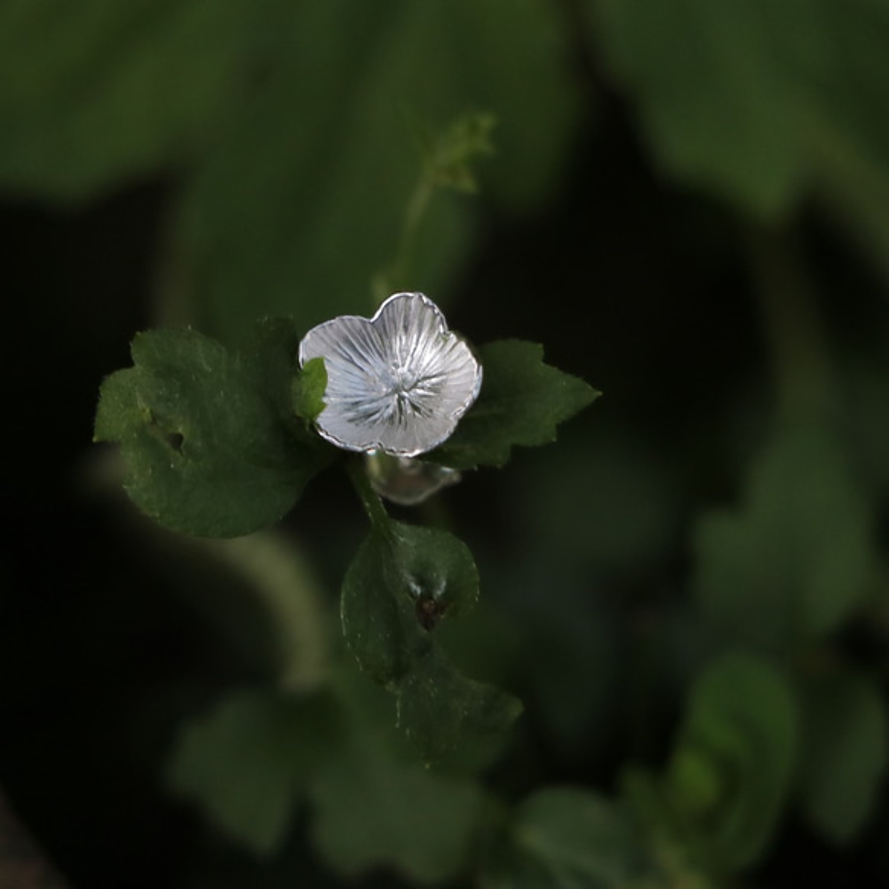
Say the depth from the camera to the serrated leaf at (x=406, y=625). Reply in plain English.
Around 108 millimeters.
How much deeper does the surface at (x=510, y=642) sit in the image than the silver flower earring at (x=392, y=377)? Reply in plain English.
46 millimeters.
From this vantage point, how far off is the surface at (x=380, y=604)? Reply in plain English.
Close to 108 millimeters.
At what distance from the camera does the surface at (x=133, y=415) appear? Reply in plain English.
Somewhere near 107 millimeters.
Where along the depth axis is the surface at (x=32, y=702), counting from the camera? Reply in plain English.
About 160 millimeters.
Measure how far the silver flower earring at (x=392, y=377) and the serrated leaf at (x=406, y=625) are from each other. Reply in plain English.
~14 millimeters
